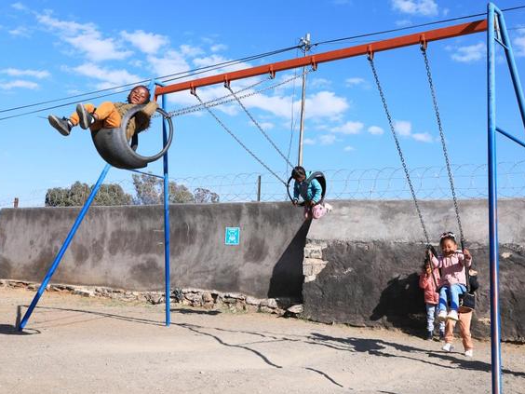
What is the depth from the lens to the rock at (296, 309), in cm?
910.9
